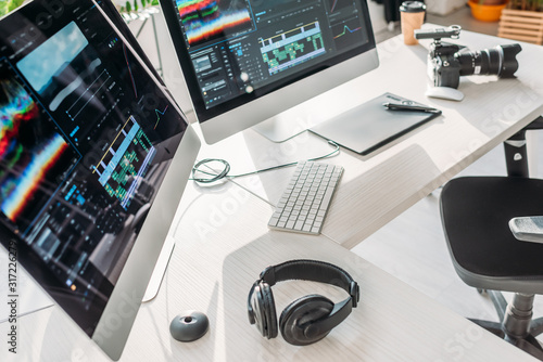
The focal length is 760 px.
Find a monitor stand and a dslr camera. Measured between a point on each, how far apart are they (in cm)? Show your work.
Monitor stand: pixel (160, 269), depth: about 164.9 cm
Dslr camera: pixel (465, 59), depth: about 215.1 cm
Offset in the image plane: about 96.0 cm
Depth offset = 215.1 - 164.9 = 50.2 cm
Distance = sqrt(offset in the image plane^2 + depth offset^2) = sqrt(96.0^2 + 50.2^2) = 108.3 cm
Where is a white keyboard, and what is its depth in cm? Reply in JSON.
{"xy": [306, 198], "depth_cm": 177.4}
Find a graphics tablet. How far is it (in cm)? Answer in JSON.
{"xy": [373, 124], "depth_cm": 203.2}
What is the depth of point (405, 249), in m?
2.65
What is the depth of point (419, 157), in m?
1.88
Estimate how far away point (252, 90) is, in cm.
192.3
